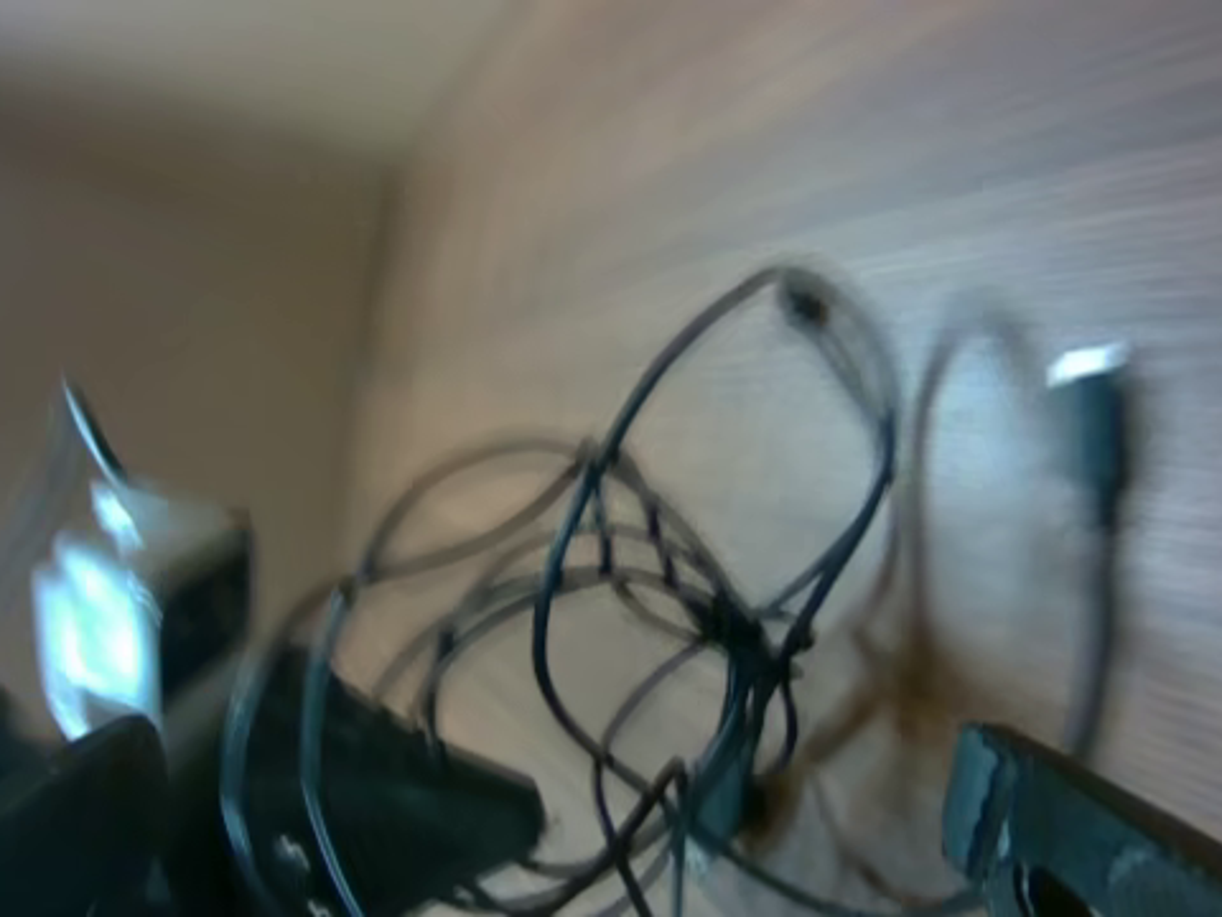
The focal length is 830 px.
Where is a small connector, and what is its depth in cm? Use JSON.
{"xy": [1088, 373], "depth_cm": 18.9}
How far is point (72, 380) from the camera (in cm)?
88.6
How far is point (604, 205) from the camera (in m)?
0.440
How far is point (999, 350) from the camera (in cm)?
21.1
